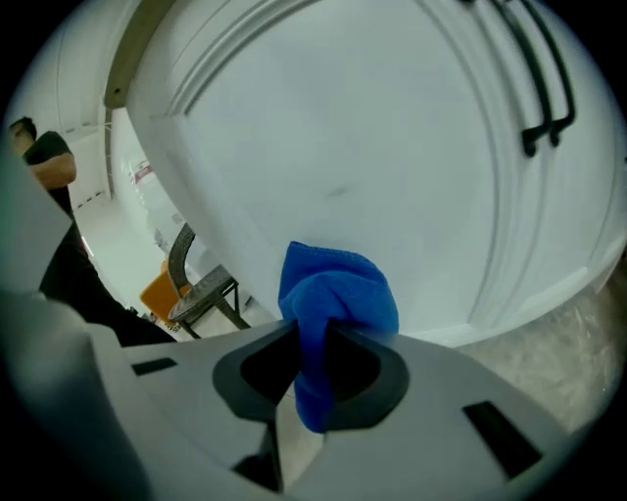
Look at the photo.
The door panel located at 344,148 sits 7.3 centimetres from the camera.
Point 342,113 has a depth from the camera of 6.2 centimetres.
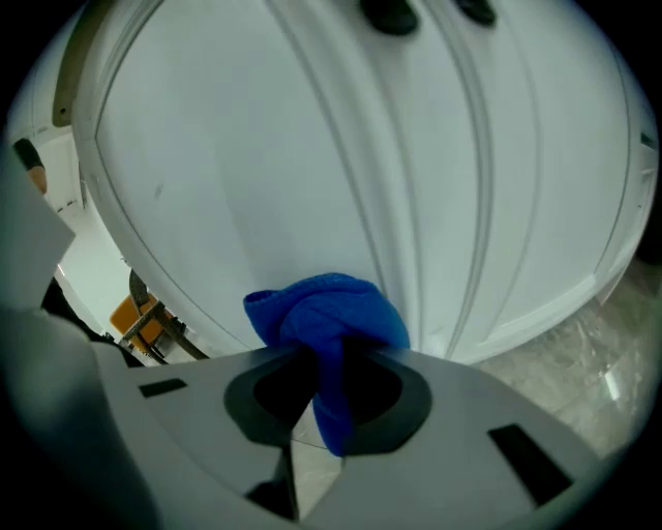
The cloth located at 326,316 sits 9.4 centimetres from the camera.
Point 389,269 has a depth from the camera of 7.8 centimetres.
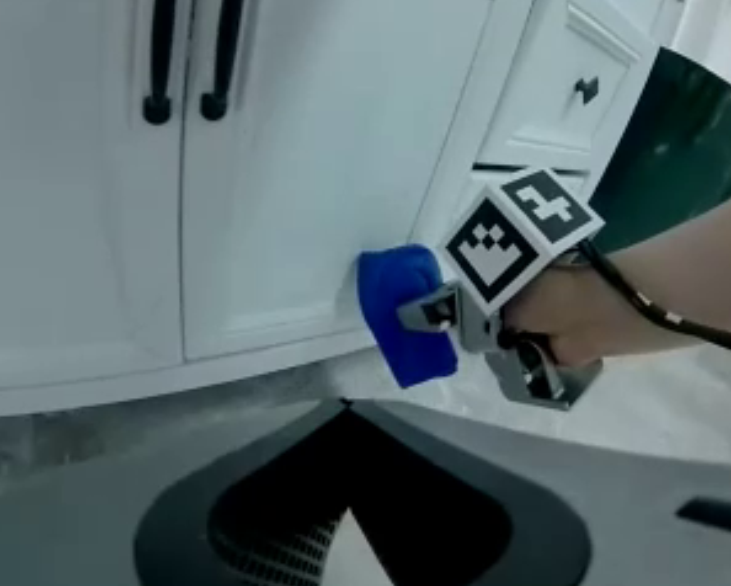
Point 102,306 sits 27.7 centimetres from the camera.
Point 23,296 has a depth from the camera of 23.5 centimetres.
